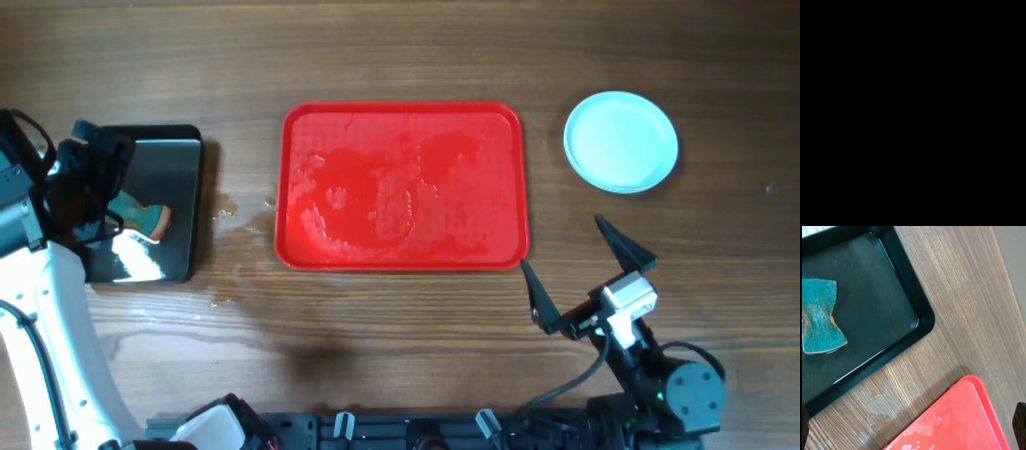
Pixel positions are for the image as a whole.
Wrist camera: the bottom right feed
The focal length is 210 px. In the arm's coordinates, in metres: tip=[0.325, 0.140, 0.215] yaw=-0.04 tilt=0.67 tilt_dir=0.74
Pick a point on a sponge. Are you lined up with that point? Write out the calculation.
Sponge: at (819, 316)
Going straight down, the gripper lands at: (830, 363)
Error right in the image ≈ -0.018 m
Error up in the image ≈ 0.062 m
Image right, in the arm's axes = (cos(yaw), sin(yaw)) = (cos(-0.04), sin(-0.04)) = (0.999, -0.040)
Image up, in the arm's axes = (-sin(yaw), cos(yaw)) = (0.040, 0.999)
Move = error right × image right + error up × image up = -0.018 × (0.999, -0.040) + 0.062 × (0.040, 0.999) = (-0.016, 0.063) m
Target = tip + move = (0.325, 0.140) + (-0.016, 0.063) = (0.309, 0.203) m
Length of the move = √((-0.016)² + 0.063²) = 0.065 m
Lined up (within 0.02 m)? 0.065 ≥ 0.02, so no
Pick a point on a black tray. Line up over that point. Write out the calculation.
Black tray: at (885, 302)
Going straight down, the gripper lands at: (830, 363)
Error right in the image ≈ 0.083 m
Error up in the image ≈ 0.093 m
Image right, in the arm's axes = (cos(yaw), sin(yaw)) = (cos(-0.04), sin(-0.04)) = (0.999, -0.040)
Image up, in the arm's axes = (-sin(yaw), cos(yaw)) = (0.040, 0.999)
Move = error right × image right + error up × image up = 0.083 × (0.999, -0.040) + 0.093 × (0.040, 0.999) = (0.087, 0.090) m
Target = tip + move = (0.325, 0.140) + (0.087, 0.090) = (0.412, 0.230) m
Length of the move = √(0.087² + 0.090²) = 0.125 m
Lined up before moving (within 0.02 m)? 0.125 ≥ 0.02, so no
